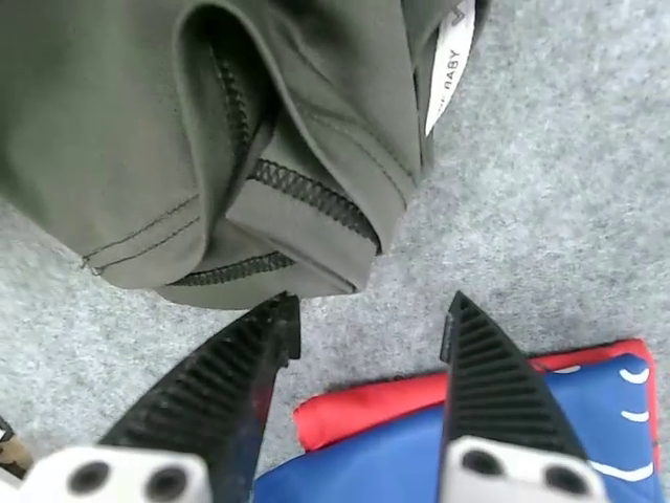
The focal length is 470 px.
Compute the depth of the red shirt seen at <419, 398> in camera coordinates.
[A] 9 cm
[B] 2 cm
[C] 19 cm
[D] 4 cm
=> C
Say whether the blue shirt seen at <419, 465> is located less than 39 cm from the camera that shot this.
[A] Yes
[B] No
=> A
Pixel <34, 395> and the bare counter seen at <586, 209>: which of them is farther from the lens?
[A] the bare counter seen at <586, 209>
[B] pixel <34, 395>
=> B
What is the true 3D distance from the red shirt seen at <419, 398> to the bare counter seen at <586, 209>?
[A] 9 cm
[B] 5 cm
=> A
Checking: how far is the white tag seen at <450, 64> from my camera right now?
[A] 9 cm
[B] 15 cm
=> B
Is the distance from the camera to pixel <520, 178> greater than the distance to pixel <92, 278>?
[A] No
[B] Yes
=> A
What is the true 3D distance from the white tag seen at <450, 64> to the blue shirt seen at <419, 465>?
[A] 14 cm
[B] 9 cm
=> A
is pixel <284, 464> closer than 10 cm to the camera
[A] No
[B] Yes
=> A
